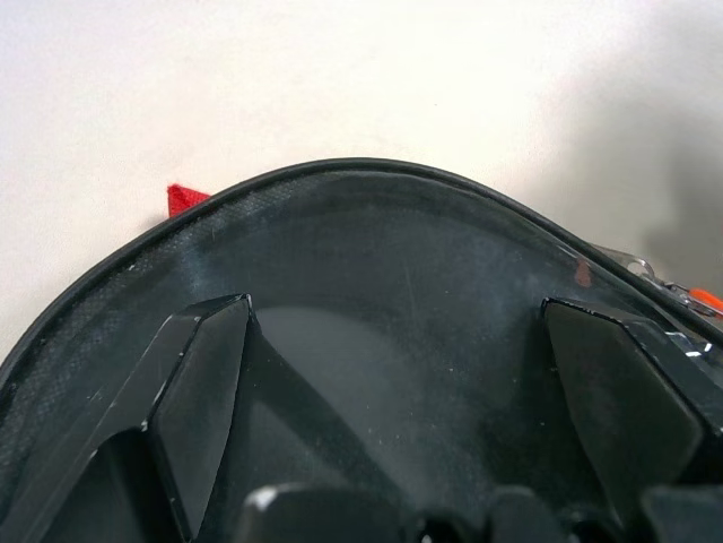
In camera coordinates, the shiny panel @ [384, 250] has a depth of 11.5 cm.
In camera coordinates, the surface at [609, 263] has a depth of 11.1 cm.
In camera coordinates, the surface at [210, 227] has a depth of 11.0 cm.
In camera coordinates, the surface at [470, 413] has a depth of 9.5 cm.
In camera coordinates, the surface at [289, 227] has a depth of 11.6 cm.
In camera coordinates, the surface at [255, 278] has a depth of 11.0 cm.
